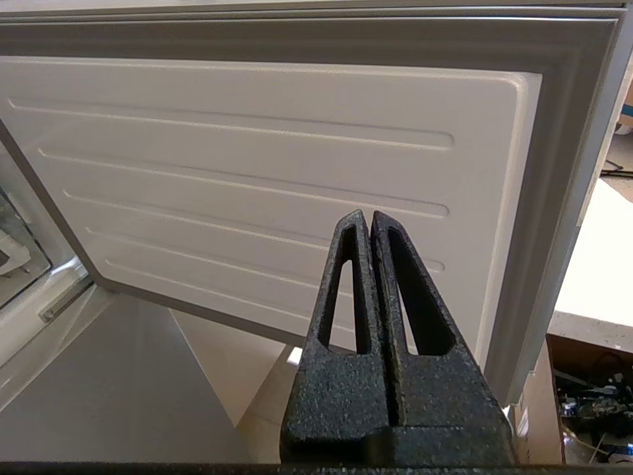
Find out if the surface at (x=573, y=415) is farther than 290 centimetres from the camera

No

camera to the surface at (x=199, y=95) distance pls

31 centimetres or so.

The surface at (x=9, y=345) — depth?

Around 49 centimetres.

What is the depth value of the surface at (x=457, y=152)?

Around 26 centimetres.

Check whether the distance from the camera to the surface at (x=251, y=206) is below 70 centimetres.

Yes

